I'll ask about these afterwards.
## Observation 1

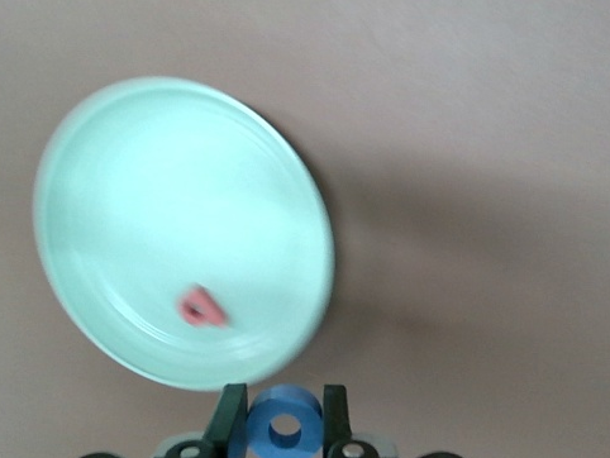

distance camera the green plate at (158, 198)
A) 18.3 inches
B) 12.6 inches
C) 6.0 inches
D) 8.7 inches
B
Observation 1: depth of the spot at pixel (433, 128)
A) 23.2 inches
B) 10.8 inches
B
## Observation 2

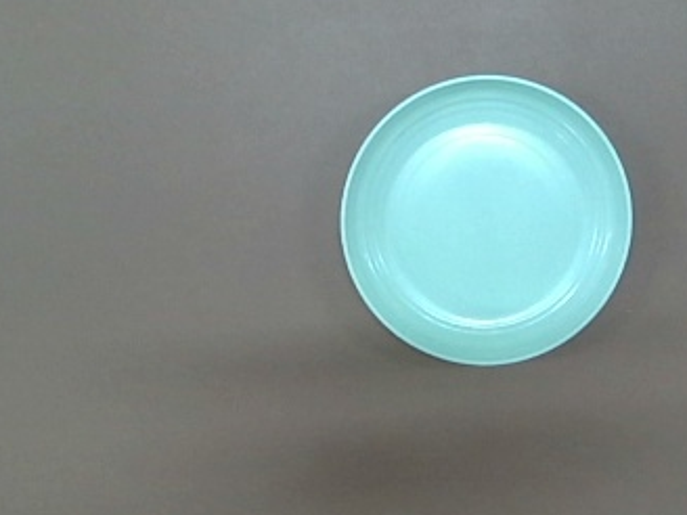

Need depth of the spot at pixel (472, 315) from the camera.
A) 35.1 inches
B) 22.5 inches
B
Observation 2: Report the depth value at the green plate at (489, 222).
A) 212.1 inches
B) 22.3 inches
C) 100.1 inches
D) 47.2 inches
B
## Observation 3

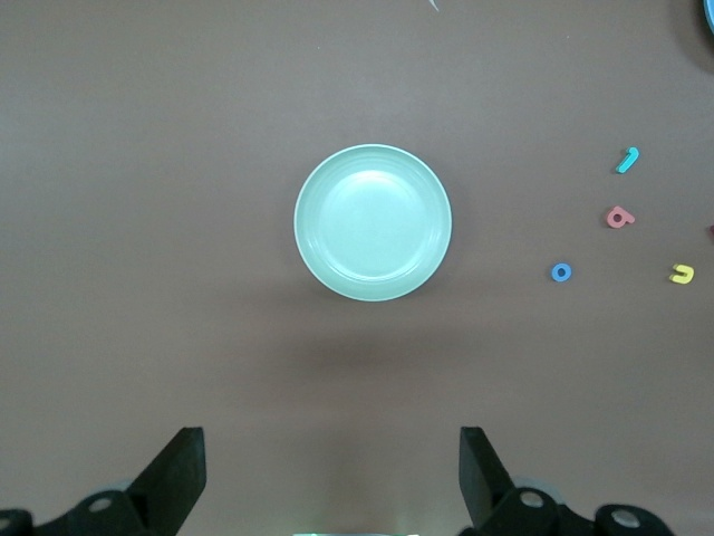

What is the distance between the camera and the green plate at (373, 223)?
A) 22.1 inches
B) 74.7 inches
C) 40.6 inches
A
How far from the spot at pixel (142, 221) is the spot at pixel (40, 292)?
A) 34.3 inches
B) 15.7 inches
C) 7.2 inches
C
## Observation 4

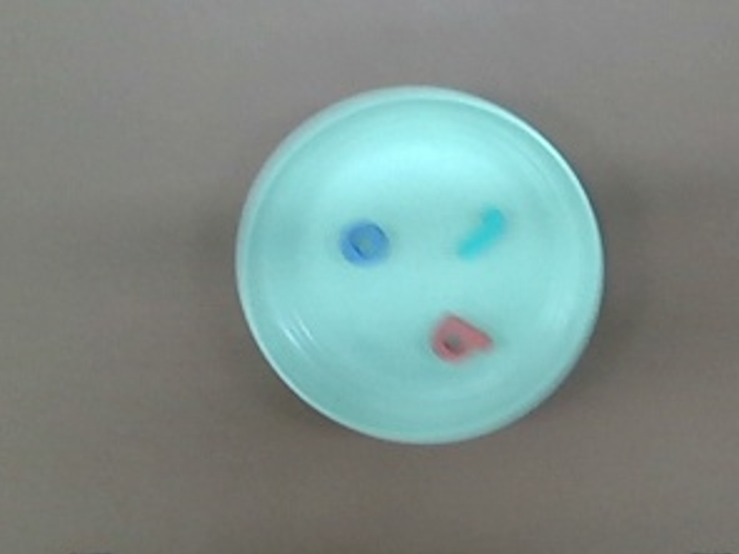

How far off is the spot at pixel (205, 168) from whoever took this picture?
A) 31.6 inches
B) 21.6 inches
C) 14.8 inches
B
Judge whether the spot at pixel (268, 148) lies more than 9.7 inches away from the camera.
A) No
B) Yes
B
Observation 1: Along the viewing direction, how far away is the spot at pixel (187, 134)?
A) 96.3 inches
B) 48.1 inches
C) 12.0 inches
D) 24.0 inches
C
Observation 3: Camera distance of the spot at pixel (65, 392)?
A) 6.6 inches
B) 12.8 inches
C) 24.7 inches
C
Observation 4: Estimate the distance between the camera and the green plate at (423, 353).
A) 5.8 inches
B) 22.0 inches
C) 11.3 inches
B
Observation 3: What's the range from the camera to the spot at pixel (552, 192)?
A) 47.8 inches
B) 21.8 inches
B
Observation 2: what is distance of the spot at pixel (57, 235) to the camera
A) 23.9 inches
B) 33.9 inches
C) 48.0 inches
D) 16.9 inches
A
